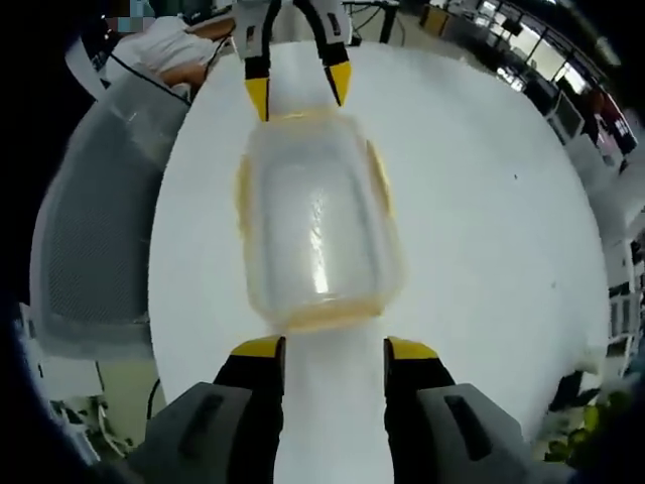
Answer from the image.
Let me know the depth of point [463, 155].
26.4 centimeters.
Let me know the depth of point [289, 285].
20.2 centimeters.
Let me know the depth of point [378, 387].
17.6 centimeters.
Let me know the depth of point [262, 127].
26.0 centimeters.
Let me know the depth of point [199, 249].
20.9 centimeters.
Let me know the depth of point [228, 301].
19.5 centimeters.
